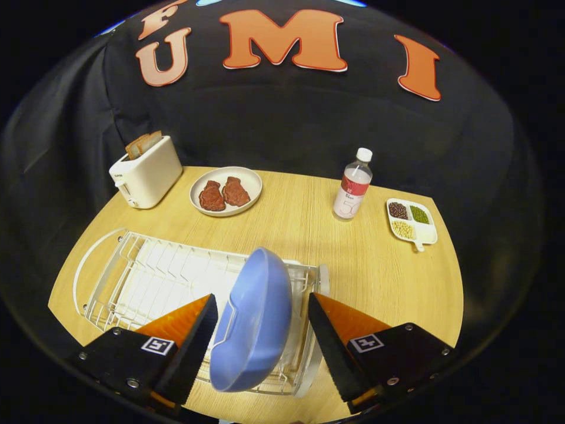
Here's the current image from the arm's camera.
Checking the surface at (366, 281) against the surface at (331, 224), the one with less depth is the surface at (366, 281).
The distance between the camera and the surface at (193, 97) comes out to 48.0cm.
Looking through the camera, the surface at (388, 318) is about 25.8cm away.
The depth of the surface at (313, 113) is 47.0cm.
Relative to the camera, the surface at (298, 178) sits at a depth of 54.9cm.
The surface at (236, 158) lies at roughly 65.3cm from the camera.
